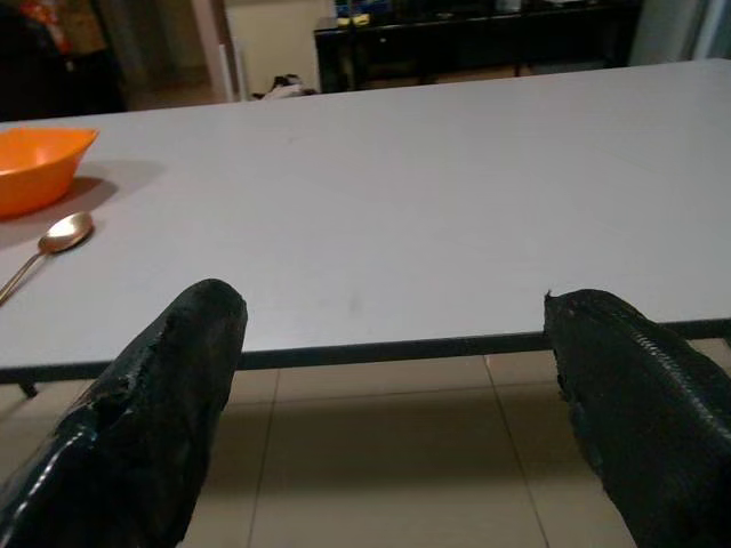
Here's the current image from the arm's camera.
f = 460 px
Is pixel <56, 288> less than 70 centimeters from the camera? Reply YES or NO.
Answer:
YES
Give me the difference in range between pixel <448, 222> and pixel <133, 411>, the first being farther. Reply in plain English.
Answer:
By about 32 centimeters.
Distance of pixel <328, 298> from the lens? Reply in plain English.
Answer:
It's roughly 31 centimeters from the lens.
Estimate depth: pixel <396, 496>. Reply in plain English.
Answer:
It's roughly 88 centimeters from the lens.
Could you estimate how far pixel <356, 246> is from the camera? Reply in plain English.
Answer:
Close to 36 centimeters.
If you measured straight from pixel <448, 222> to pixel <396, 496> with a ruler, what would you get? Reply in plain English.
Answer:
Best guess: 68 centimeters.
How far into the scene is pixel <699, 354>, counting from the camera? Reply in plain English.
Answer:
The depth is 7 centimeters.
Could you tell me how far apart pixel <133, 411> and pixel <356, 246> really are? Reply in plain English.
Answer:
Around 30 centimeters, point to point.
